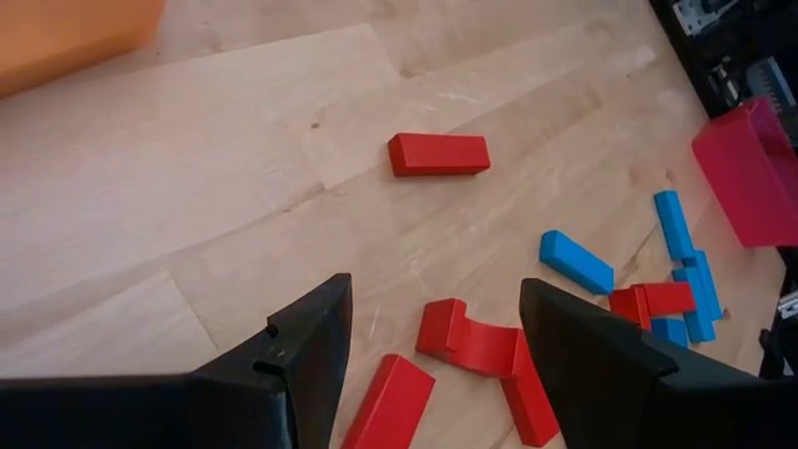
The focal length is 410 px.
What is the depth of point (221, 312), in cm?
19.2
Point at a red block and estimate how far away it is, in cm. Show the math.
Location: (425, 154)
Edge pixels: (438, 135), (438, 173)
Size in the image = 173 - 135 = 38 px
Physical size: about 2.7 cm
Depth = focal length * physical size / size in the image = 410 * 2.7 / 38 = 29.1 cm
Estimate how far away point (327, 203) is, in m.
0.236
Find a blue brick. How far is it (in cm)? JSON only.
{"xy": [696, 318], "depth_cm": 41.1}
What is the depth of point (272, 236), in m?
0.215
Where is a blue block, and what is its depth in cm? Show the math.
Location: (564, 255)
Edge pixels: (568, 277), (585, 251)
Size in the image = sqrt((585 - 568)^2 + (277 - 251)^2) = 31 px
Physical size: about 2.6 cm
Depth = focal length * physical size / size in the image = 410 * 2.6 / 31 = 34.4 cm
